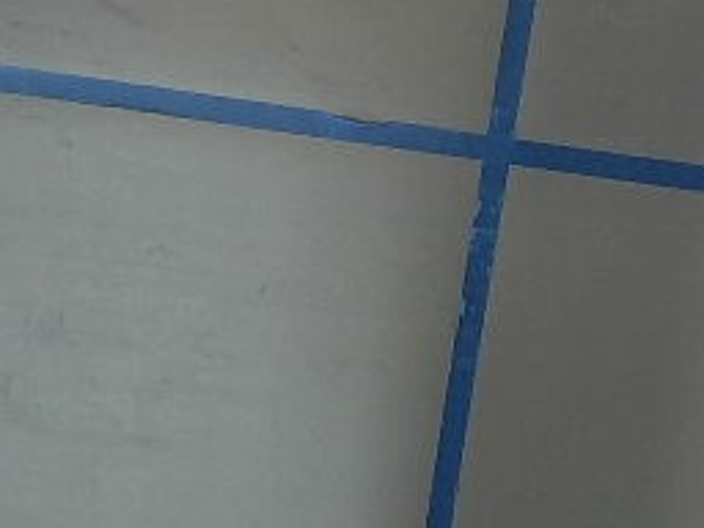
Along the viewing direction, how far away is point (655,347)?
(A) 87 cm
(B) 157 cm
(C) 48 cm
(C)
Estimate the camera's range to point (279,232).
(A) 149 cm
(B) 27 cm
(C) 47 cm
(D) 84 cm
(C)
Can you estimate how far point (279,232) is from point (177,53)?
(A) 8 cm
(B) 14 cm
(C) 48 cm
(D) 26 cm
(A)
Say the depth of point (177,53).
(A) 22 cm
(B) 46 cm
(B)
